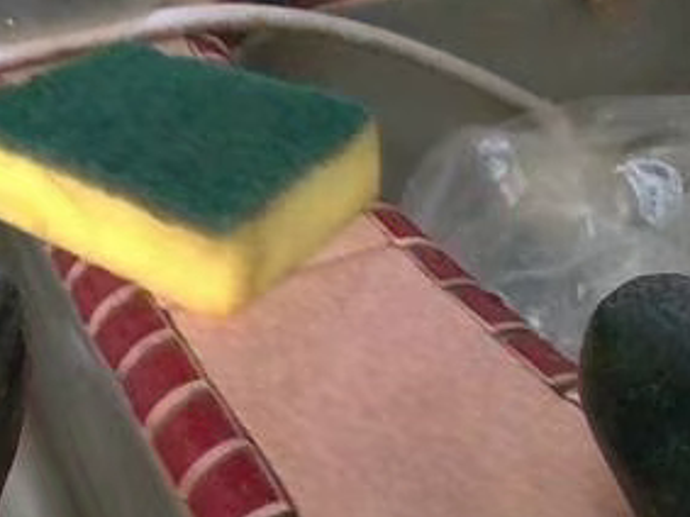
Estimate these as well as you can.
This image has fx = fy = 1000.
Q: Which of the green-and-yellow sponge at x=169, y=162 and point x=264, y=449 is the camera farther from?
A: The green-and-yellow sponge at x=169, y=162, by depth.
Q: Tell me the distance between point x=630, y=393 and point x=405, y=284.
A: Somewhere around 0.143 m.
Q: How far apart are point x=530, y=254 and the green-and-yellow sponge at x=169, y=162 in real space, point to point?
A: Somewhere around 0.226 m.
